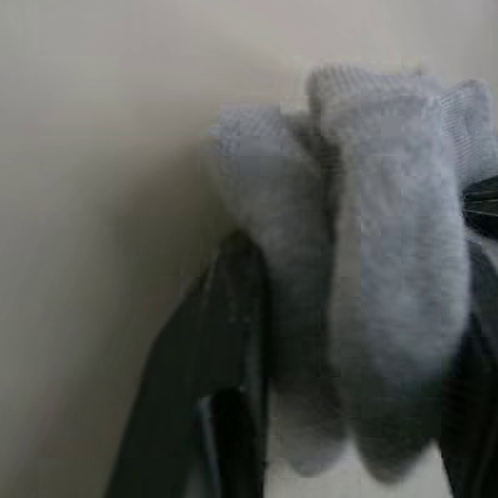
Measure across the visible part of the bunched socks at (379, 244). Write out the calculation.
Physical size ≈ 6.1 cm
Opposite edges: (333, 65), (431, 441)
Size in pixels = √((431 − 333)² + (441 − 65)²) = 389 px
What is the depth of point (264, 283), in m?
0.069
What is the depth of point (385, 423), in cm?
6.4
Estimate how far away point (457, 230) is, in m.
0.066
